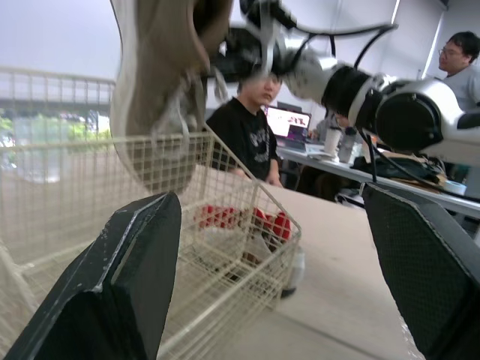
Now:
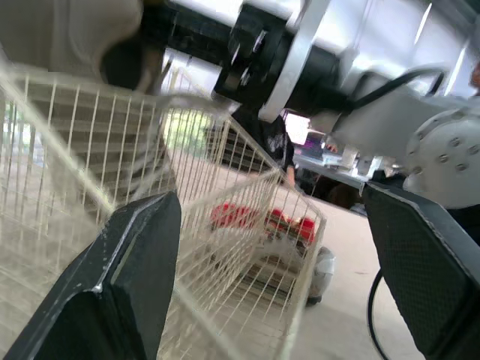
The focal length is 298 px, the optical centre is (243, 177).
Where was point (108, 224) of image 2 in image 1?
on the gripper
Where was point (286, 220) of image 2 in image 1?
[263, 219]
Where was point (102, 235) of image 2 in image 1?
on the gripper
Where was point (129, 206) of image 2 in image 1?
on the gripper
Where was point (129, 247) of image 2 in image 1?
on the gripper
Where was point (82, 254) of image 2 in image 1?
on the gripper
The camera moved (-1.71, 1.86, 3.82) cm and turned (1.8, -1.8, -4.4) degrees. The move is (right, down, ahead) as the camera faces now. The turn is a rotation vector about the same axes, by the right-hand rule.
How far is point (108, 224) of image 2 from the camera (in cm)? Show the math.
Same point in image 1: it moves with the camera, so can't triangulate
Estimated depth ≈ 7.0 cm
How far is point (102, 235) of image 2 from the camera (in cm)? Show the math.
Same point in image 1: it moves with the camera, so can't triangulate
Estimated depth ≈ 6.6 cm
